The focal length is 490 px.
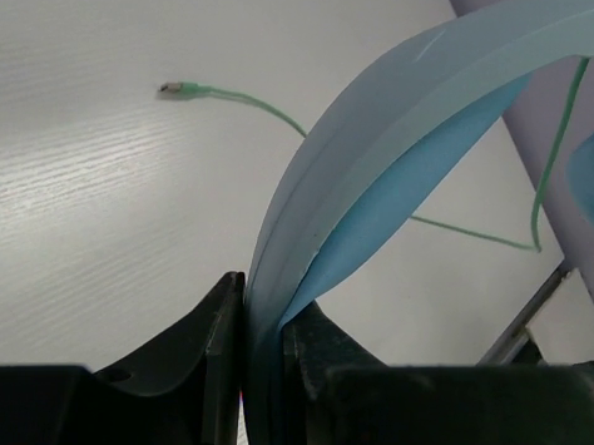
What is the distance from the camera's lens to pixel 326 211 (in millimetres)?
97

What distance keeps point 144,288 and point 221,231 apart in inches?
3.08

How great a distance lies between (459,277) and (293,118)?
0.27 m

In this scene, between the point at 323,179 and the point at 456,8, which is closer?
the point at 323,179

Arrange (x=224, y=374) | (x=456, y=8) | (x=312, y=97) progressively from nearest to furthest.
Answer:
(x=224, y=374)
(x=312, y=97)
(x=456, y=8)

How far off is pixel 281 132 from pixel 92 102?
0.554 feet

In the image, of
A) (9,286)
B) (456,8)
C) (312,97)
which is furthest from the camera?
(456,8)

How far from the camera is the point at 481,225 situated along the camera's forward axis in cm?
62.2

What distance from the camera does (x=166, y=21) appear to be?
40.5 centimetres

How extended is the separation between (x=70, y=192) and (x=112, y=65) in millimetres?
107

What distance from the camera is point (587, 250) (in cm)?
72.7

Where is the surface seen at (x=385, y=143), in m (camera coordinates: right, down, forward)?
(0.017, -0.015, 0.093)

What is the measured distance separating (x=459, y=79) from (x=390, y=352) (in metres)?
0.41

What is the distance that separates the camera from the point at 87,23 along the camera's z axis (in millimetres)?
361

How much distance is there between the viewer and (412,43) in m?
0.11

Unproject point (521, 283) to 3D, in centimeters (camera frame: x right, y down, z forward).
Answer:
(29.4, 8.0, 64.6)

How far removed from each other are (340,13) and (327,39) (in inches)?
1.89

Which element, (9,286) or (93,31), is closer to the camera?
(9,286)

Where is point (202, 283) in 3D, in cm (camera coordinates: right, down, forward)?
(-7.2, 4.6, 36.8)

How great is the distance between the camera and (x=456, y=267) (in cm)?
56.8

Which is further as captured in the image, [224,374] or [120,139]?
[120,139]

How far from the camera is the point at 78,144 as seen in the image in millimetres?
335

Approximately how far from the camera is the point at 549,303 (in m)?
0.67
